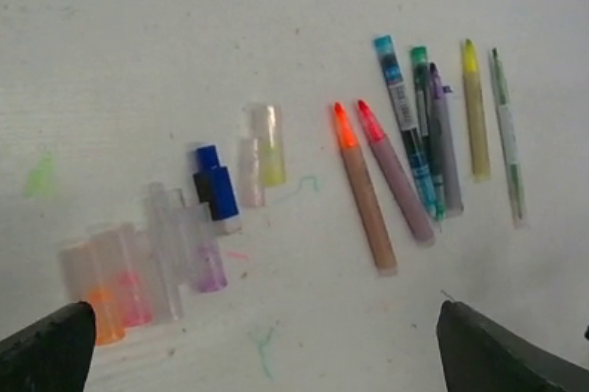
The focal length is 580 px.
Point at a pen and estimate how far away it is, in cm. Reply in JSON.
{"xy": [382, 43], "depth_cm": 35.8}
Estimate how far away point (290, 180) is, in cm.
30.1
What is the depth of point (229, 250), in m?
0.271
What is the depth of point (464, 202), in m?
0.418
